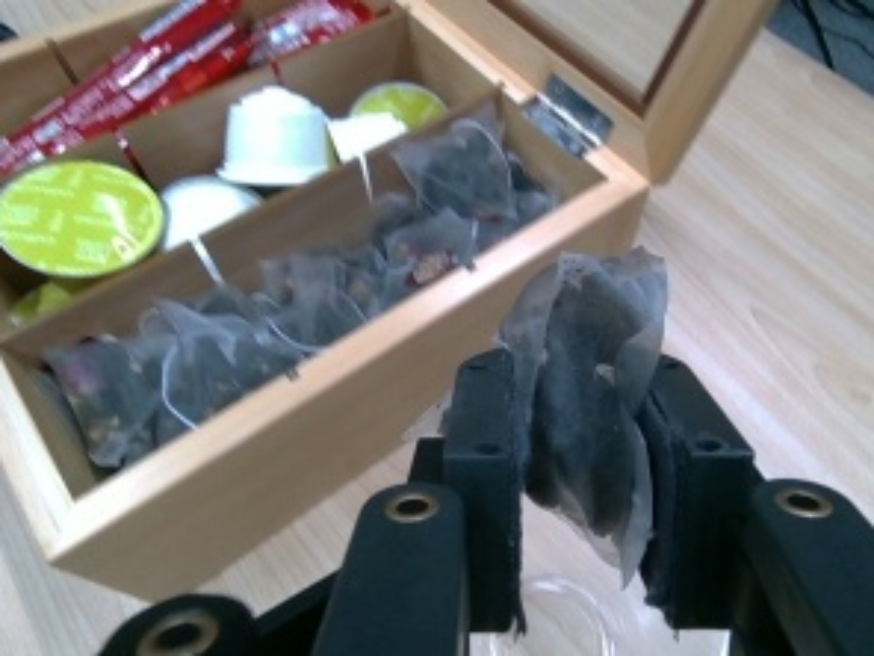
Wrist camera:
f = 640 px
[request] Answer up or down. In the frame, which way is the cup seen at <276, 125> from the tea bag seen at <597, 376>?
[reply] up
[request] The lid seen at <78, 211>: which way does the cup seen at <276, 125> have to move to get there, right or left?
[reply] left
[request] Toward the lid seen at <78, 211> in the image: is the tea bag seen at <597, 376> moved up or down?
[reply] up
[request] The tea bag seen at <597, 376>: which way does the cup seen at <276, 125> have to move to get there, right or left?
[reply] right
[request] Is the 26 millimetres opening of the gripper wide enough for the cup seen at <276, 125>? (Y/N)
[reply] N
[request] Would you say the lid seen at <78, 211> is farther from the viewer than the tea bag seen at <597, 376>, or closer to the viewer?
[reply] farther
[request] The tea bag seen at <597, 376> is fixed. To meet it, should the cup seen at <276, 125> go farther from the camera or closer to the camera? Reply with one of those two words.
[reply] closer
